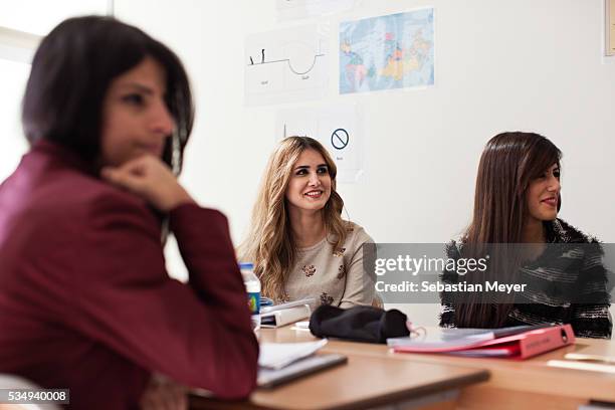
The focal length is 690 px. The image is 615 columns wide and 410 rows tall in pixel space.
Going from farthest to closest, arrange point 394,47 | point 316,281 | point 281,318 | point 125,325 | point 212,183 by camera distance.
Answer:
point 212,183 > point 394,47 > point 316,281 > point 281,318 > point 125,325

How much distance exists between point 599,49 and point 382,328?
1778 mm

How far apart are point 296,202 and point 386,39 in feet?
3.29

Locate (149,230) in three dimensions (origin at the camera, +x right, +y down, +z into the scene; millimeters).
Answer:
(-216, 35, 947)

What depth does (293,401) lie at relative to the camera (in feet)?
3.32

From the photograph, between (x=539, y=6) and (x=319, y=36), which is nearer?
(x=539, y=6)

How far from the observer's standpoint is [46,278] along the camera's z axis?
0.90 meters

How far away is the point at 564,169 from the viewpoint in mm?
2910

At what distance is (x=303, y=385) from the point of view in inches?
44.5

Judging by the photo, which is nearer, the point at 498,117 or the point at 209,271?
the point at 209,271

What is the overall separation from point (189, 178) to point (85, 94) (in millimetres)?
3139

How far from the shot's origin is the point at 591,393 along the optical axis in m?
1.29

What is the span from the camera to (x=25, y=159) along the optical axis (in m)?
1.03

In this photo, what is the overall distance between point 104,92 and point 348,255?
198 cm

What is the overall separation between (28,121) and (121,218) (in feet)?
0.82

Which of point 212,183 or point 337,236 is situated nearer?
point 337,236

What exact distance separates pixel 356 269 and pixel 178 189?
1847 millimetres

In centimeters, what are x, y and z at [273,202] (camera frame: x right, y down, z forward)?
(-14, -1, 297)

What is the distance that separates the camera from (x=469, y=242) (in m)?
2.60

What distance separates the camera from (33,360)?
94 centimetres

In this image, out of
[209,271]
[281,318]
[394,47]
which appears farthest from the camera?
[394,47]

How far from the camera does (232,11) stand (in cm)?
393

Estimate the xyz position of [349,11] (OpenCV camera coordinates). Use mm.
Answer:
(210, -976, 3498)
